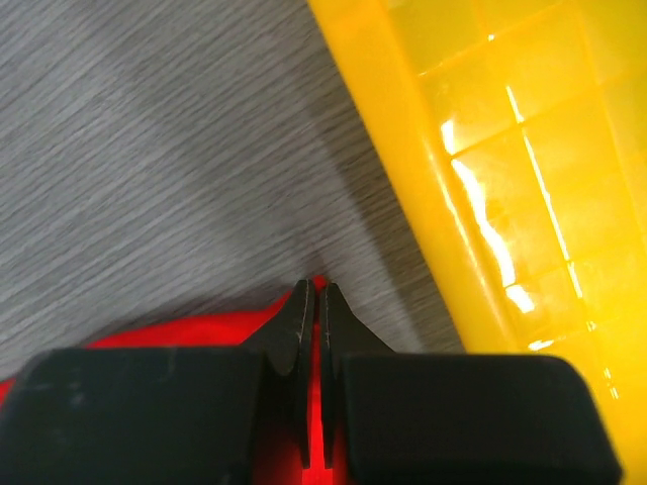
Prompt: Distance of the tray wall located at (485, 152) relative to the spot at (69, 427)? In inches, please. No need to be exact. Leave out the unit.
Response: 5

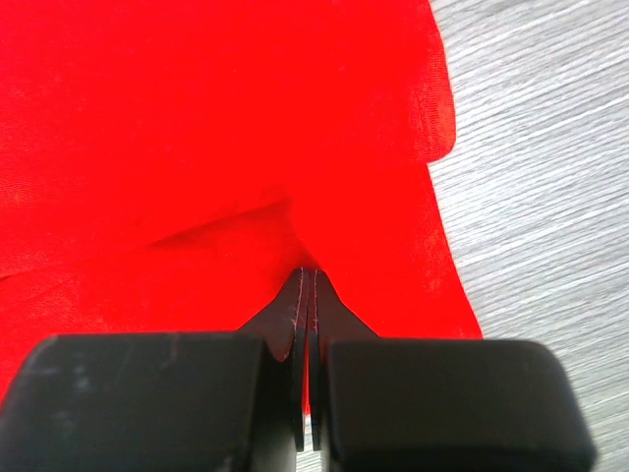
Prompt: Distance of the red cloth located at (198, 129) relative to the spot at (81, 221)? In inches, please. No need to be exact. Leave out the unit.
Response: 2

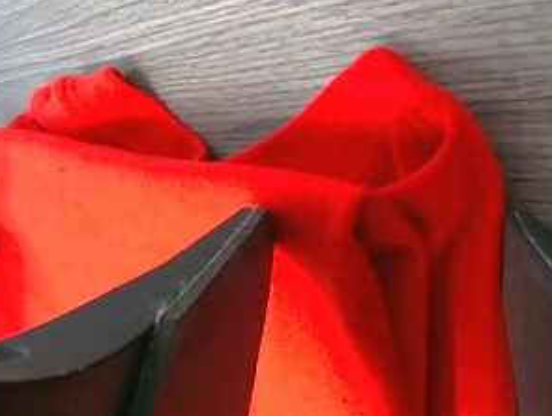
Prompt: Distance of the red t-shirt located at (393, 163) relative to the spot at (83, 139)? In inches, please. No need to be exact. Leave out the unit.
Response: 5

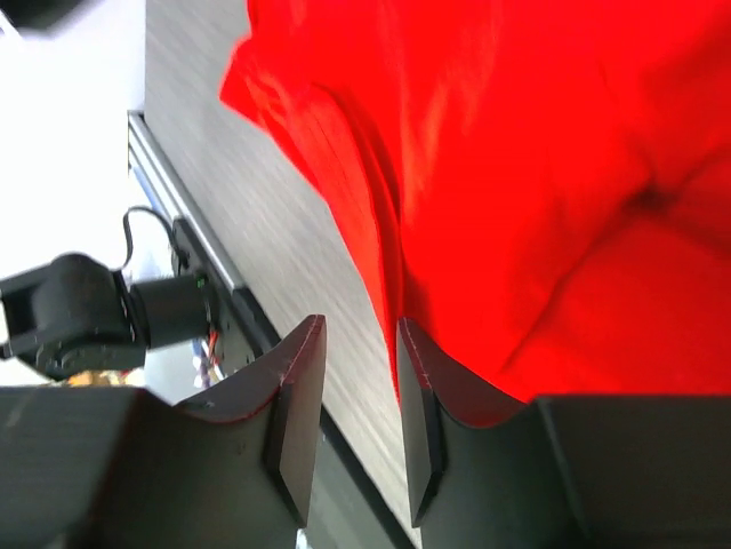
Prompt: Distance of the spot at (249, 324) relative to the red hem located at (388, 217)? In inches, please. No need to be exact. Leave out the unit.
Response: 8

